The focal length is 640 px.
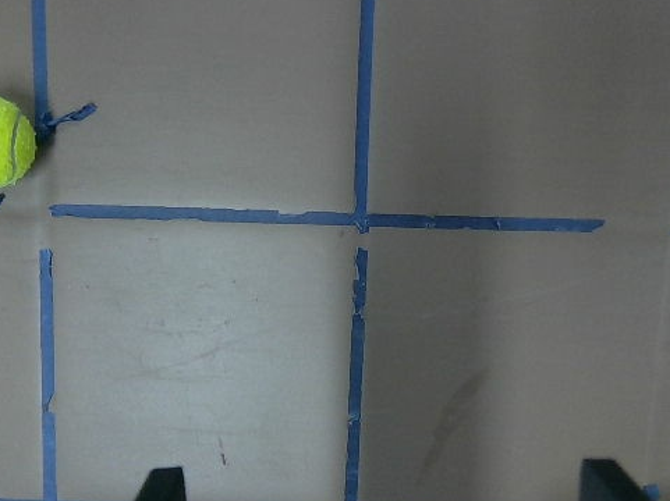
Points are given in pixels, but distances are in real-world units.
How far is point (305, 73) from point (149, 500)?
39.0 cm

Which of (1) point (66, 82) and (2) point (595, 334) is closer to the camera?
(1) point (66, 82)

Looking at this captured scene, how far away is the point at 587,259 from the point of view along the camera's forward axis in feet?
1.626

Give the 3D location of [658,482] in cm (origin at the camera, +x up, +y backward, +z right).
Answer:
(-18.7, -52.2, 26.1)

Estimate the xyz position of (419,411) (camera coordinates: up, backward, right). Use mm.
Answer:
(-127, -512, 67)

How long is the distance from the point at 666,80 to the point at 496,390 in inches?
10.50

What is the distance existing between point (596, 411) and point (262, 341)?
27.0 centimetres

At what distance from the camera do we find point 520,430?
20.26 inches

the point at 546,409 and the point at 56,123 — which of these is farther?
the point at 546,409

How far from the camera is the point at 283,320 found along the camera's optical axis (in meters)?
0.500

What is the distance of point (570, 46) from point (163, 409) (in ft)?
1.364

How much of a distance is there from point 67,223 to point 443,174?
0.287 m

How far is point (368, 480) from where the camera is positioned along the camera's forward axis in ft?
1.704

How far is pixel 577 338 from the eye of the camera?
0.505 meters

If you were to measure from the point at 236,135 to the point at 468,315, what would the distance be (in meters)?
0.225

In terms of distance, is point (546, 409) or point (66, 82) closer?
point (66, 82)

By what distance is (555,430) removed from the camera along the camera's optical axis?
1.689ft

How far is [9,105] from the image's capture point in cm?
44.1

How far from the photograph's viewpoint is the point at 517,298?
1.639 ft

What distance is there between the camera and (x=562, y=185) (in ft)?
1.599

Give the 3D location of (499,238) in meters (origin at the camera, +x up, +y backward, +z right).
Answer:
(0.009, -0.493, 0.125)
